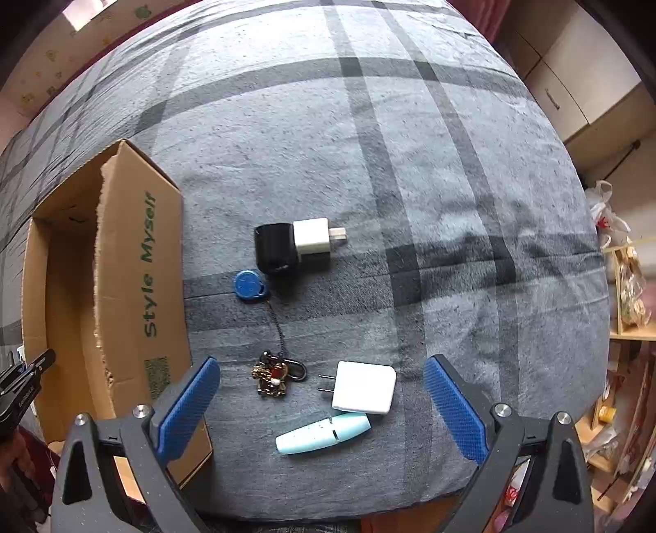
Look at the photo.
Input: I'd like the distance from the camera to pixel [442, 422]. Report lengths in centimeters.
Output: Pixel [442, 422] sits about 20.6 cm away.
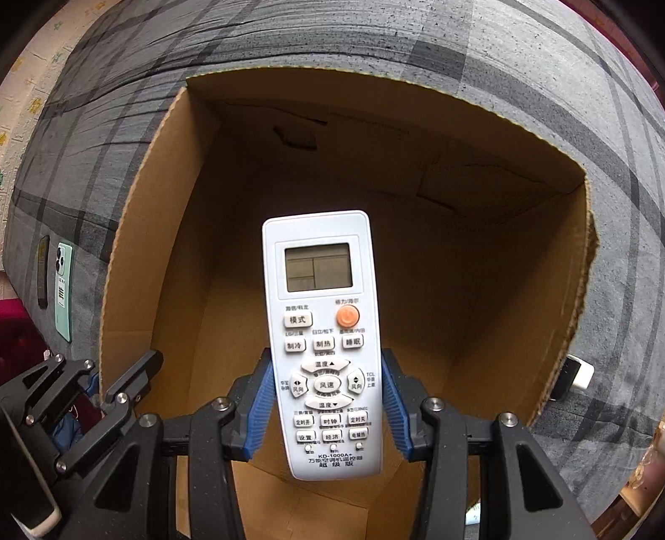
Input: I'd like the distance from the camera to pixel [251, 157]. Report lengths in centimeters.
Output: Pixel [251, 157] sits about 19.8 cm away.
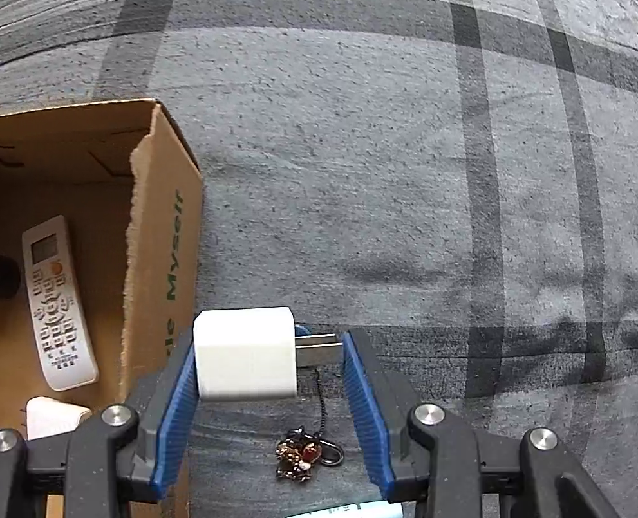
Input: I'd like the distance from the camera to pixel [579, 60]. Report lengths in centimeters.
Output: Pixel [579, 60] sits about 32.0 cm away.
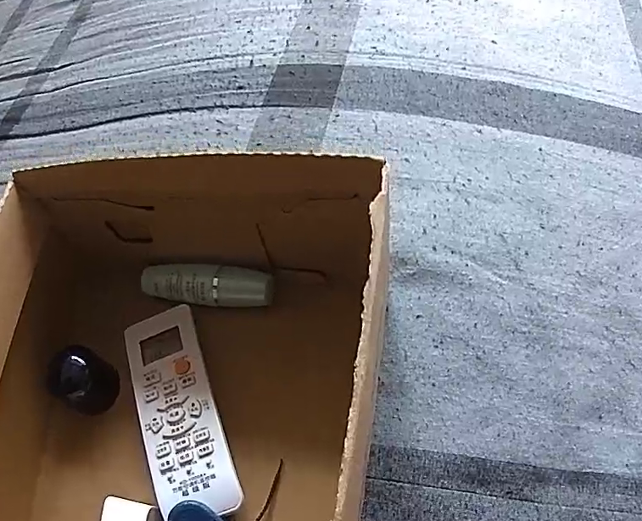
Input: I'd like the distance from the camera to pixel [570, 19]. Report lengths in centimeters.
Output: Pixel [570, 19] sits about 44.8 cm away.
